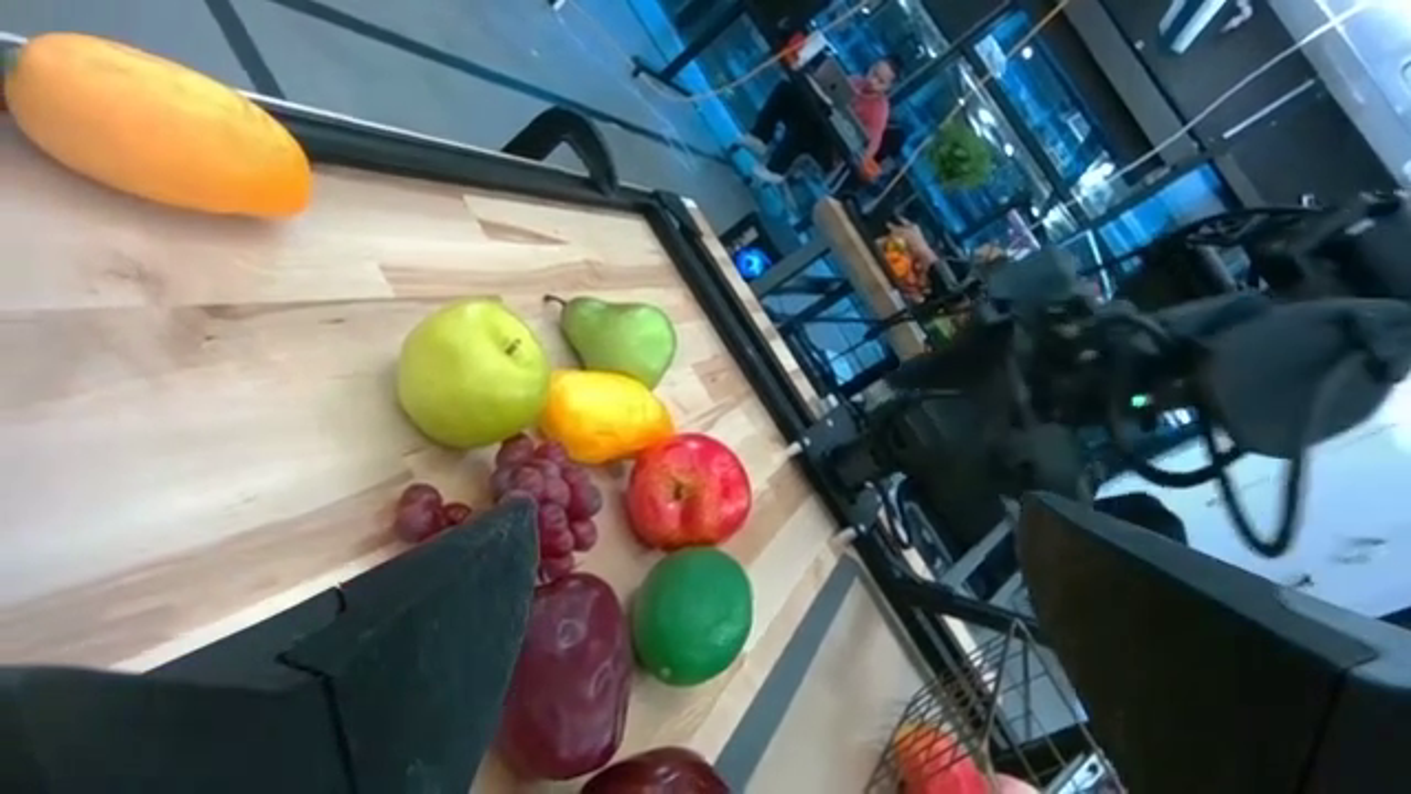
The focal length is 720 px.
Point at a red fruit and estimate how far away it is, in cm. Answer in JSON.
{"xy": [688, 486], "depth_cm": 45.6}
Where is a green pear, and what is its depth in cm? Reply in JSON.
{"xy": [620, 334], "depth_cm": 51.4}
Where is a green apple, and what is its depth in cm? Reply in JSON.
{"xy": [472, 365], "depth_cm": 35.5}
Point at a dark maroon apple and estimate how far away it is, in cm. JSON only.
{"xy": [569, 684], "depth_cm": 29.5}
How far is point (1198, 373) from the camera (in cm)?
31.9
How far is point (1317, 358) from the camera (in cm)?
29.0
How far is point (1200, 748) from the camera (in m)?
0.072
